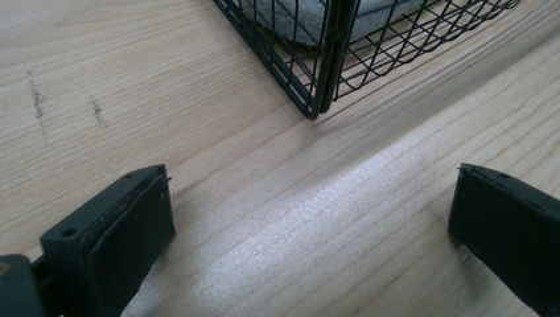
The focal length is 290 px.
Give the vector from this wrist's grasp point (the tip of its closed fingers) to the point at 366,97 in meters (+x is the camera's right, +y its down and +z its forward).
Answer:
(0.027, -0.034, 0.008)

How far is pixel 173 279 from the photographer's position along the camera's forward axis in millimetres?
90

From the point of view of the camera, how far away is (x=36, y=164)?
0.356 ft

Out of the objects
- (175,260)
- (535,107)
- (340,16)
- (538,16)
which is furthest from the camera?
(538,16)

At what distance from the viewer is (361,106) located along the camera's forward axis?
12.0 centimetres

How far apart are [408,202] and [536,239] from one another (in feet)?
0.131

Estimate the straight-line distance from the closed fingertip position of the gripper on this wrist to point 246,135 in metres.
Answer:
0.028

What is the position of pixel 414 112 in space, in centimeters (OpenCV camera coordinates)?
(5.5, -1.9, 11.8)

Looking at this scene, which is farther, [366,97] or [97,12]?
[97,12]

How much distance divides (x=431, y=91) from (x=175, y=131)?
4.29 inches

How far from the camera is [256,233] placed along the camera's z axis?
0.096 metres

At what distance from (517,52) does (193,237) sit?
0.163m

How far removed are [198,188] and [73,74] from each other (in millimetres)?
85

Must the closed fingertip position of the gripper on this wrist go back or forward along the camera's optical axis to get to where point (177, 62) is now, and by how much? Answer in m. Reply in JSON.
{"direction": "forward", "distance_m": 0.018}

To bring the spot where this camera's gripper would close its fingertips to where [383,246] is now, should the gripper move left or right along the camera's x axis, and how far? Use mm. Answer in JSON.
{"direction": "right", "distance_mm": 24}

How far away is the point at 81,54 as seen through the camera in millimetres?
134

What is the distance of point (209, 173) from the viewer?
0.106 metres

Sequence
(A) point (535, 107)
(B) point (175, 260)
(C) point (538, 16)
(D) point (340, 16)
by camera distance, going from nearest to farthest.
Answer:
(D) point (340, 16), (B) point (175, 260), (A) point (535, 107), (C) point (538, 16)

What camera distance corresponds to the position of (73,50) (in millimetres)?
136

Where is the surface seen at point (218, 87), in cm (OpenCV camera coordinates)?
(-2.7, -3.1, 12.5)

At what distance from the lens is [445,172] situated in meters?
0.106

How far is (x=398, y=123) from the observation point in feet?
0.380

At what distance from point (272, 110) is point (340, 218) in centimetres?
5.1

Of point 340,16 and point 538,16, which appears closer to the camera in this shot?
point 340,16

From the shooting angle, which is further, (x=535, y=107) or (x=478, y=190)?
(x=535, y=107)

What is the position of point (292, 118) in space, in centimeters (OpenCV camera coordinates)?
(0.5, -1.7, 11.7)
